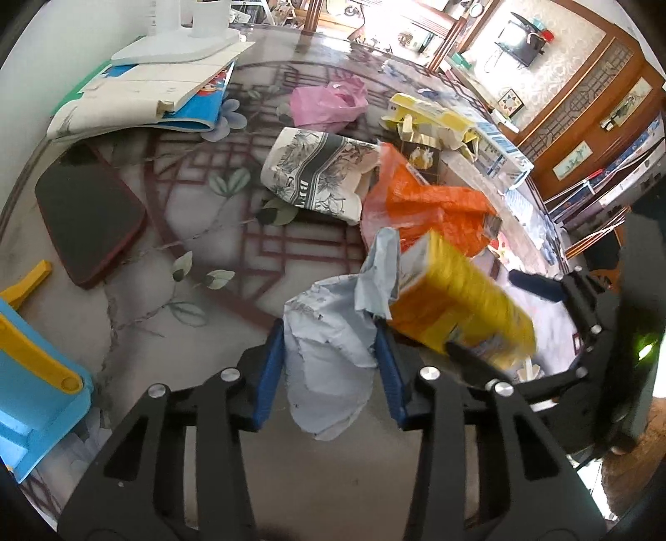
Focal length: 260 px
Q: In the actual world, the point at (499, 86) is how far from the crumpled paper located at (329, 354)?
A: 141.1 inches
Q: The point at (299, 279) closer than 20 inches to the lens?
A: Yes
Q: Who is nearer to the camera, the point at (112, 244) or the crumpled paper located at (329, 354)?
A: The crumpled paper located at (329, 354)
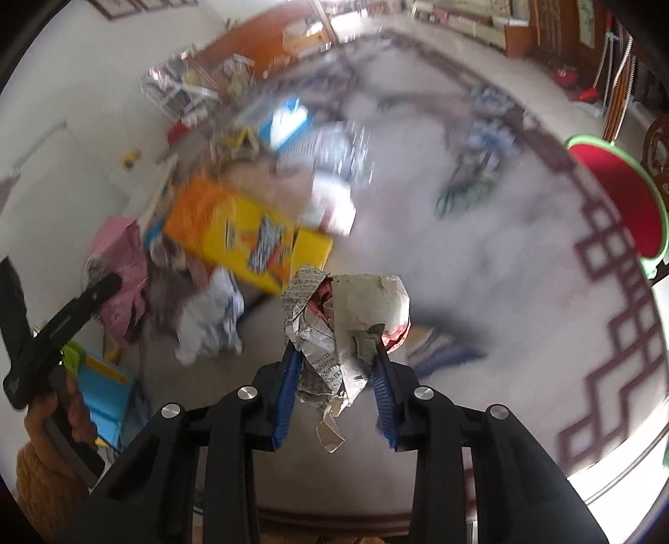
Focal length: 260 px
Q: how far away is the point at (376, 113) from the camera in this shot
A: 11.3 inches
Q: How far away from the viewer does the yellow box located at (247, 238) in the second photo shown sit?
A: 7.4 inches
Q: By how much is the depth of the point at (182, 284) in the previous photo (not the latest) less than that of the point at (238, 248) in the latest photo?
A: 1.5 inches
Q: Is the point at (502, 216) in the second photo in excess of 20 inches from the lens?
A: No
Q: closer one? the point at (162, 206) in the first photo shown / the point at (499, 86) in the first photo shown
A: The point at (162, 206) in the first photo shown
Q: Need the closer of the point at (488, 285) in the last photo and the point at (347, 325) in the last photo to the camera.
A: The point at (347, 325) in the last photo
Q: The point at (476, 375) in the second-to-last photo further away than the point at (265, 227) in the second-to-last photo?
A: No
